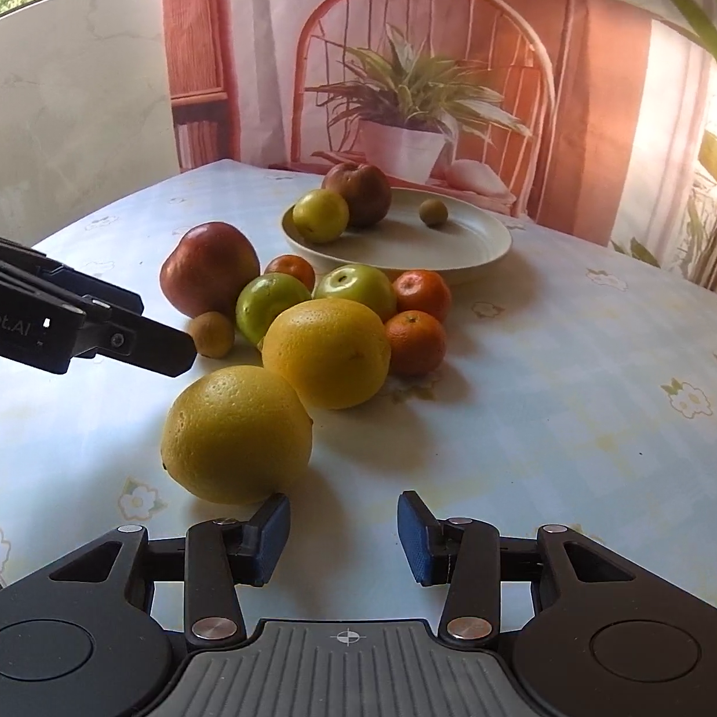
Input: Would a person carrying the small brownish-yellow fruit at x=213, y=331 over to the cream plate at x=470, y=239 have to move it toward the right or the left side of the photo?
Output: right
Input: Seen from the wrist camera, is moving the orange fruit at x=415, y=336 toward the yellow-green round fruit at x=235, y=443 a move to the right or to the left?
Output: left
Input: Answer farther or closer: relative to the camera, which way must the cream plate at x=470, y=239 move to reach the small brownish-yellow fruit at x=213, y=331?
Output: closer
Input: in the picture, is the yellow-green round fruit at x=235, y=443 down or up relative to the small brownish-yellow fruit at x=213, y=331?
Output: down
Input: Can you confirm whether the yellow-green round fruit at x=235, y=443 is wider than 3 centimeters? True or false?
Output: true
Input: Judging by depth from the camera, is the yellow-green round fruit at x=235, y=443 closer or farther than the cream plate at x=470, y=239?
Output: closer
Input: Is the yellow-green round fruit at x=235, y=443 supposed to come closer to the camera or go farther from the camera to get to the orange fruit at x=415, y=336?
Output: farther
